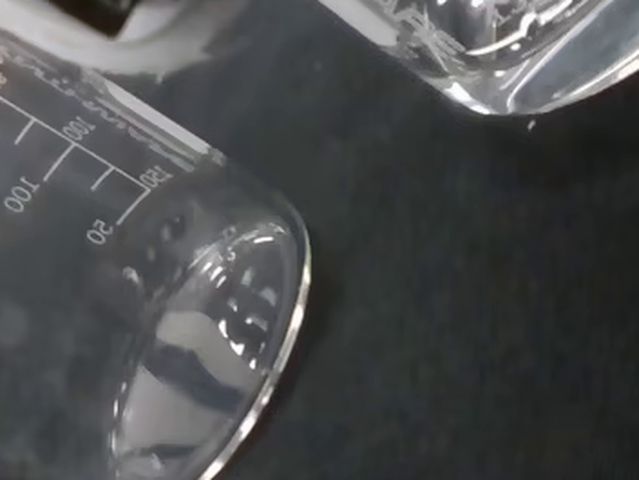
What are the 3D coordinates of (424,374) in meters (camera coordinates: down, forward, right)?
(0.017, 0.143, 0.013)

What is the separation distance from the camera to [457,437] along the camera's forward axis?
5.19 inches

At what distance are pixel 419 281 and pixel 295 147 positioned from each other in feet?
0.21

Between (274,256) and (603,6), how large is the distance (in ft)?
0.24

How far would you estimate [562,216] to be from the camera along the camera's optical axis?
138 mm

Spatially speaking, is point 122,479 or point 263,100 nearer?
point 122,479

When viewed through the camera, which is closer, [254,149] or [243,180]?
[243,180]

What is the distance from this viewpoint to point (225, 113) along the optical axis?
258 millimetres

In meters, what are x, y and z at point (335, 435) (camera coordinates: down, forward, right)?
(0.027, 0.151, 0.002)

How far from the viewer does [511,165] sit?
0.15m

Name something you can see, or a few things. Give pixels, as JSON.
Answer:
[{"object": "held beaker", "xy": [42, 317]}]

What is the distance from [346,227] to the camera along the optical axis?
18.0 cm

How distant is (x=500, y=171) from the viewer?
154 millimetres

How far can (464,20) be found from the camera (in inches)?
5.53

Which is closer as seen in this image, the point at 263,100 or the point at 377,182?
the point at 377,182

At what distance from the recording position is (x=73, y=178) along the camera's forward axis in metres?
0.18

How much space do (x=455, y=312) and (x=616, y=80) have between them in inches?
1.37

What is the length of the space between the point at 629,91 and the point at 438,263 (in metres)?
0.03
